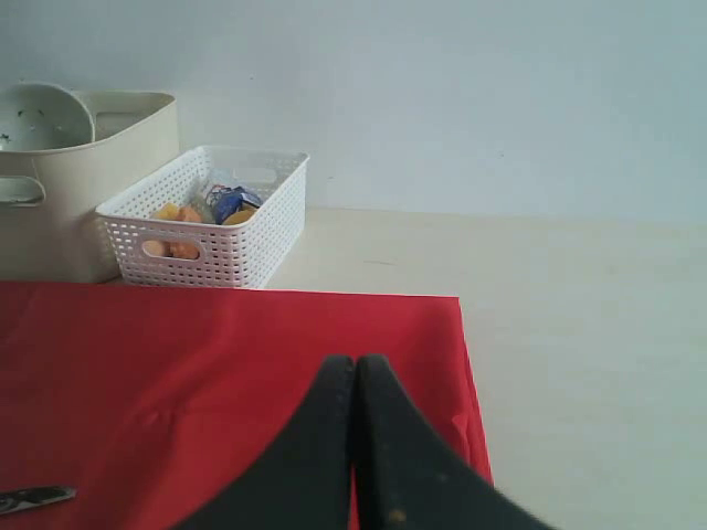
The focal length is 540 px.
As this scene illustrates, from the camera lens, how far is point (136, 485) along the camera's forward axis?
0.33m

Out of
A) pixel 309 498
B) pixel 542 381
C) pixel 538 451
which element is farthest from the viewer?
pixel 542 381

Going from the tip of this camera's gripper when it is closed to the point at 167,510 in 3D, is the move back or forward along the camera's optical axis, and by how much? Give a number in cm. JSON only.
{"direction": "forward", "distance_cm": 19.4}

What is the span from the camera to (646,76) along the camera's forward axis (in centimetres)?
57.1

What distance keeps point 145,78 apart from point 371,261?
361 millimetres

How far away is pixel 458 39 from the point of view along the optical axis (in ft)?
1.91

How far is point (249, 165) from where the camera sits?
25.99 inches

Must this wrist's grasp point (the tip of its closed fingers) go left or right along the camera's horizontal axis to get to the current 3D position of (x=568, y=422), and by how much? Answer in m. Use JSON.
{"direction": "right", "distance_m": 0.150}

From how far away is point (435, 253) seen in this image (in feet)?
1.97

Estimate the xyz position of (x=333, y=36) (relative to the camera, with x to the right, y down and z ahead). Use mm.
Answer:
(-20, -228, 604)

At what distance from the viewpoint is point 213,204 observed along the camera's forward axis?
600mm

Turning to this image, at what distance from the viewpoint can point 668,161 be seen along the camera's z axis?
2.009ft

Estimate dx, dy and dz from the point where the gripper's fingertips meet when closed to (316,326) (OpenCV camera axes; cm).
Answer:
(-3.1, 3.6, 33.8)

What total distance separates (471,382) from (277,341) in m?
0.16

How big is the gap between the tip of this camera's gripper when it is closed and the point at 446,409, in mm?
252

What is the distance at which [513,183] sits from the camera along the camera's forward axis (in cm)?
65.6

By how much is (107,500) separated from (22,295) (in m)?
0.26

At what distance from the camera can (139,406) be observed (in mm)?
383

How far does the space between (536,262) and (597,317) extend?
0.341 ft

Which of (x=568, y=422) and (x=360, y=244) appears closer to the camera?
(x=568, y=422)

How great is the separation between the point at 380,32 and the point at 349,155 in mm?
147

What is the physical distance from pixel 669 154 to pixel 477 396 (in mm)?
393

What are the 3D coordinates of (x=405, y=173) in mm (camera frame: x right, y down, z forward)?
(68, -86, 673)

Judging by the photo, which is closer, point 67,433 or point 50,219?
point 67,433

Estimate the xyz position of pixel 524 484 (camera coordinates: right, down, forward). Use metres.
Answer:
(0.106, 0.148, 0.337)

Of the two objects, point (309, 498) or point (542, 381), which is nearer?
point (309, 498)

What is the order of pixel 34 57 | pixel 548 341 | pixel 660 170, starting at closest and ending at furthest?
pixel 548 341, pixel 660 170, pixel 34 57
